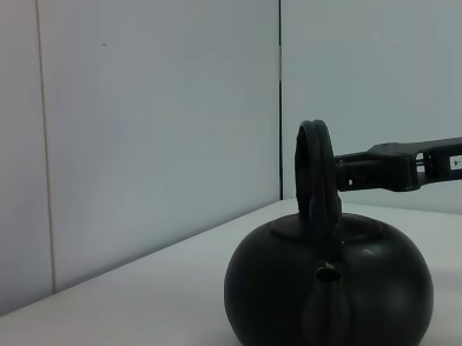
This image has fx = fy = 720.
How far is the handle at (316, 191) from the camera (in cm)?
43.2
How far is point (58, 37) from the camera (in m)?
0.609
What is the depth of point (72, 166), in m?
0.635
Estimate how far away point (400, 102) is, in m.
0.865
